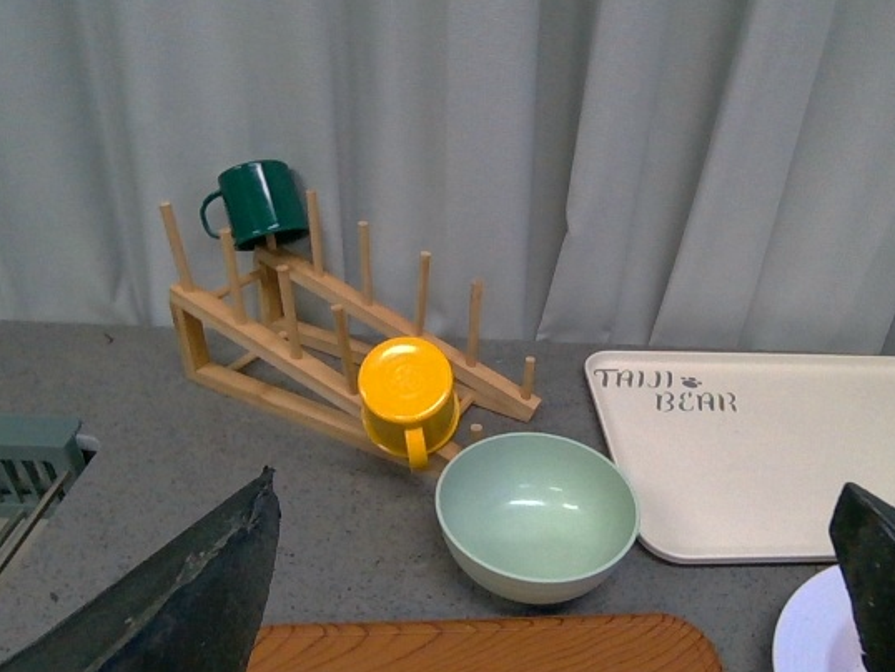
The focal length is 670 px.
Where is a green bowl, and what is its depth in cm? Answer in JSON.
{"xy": [534, 508], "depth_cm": 49.9}
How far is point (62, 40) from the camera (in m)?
0.58
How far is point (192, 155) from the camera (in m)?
0.63
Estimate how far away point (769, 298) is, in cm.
71.1
